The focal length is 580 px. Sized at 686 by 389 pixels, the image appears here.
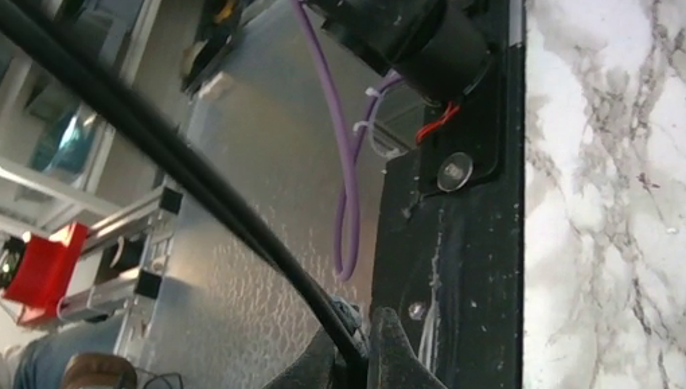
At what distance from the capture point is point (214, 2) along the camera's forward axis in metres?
3.038

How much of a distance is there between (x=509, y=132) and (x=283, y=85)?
35.9cm

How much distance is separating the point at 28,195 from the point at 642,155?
2.050m

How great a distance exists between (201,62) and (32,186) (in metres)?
1.235

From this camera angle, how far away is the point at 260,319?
53.1 centimetres

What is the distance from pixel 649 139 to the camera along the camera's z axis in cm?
31.5

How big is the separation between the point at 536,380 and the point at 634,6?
24.0cm

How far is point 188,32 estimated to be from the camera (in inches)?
114.41

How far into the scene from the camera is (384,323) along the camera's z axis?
126 mm

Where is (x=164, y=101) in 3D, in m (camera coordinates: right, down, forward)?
(-0.780, -0.404, 2.690)

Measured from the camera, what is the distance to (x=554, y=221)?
0.339 meters

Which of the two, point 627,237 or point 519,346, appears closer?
point 627,237

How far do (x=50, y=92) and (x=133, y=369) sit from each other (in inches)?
64.50

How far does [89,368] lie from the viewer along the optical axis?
0.618 meters

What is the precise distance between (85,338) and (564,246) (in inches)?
27.72

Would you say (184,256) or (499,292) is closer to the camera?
(499,292)

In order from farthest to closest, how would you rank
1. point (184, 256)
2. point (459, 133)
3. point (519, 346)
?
point (184, 256) > point (459, 133) > point (519, 346)

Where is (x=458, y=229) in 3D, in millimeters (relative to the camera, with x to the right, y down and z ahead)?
(79, 24, 394)

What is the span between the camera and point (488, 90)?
418 millimetres

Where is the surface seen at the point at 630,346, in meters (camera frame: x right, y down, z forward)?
(0.143, 0.075, 0.273)

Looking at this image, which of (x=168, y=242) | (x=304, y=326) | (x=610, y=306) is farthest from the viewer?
(x=168, y=242)

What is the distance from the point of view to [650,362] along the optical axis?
263 millimetres

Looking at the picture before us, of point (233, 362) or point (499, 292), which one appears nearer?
point (499, 292)
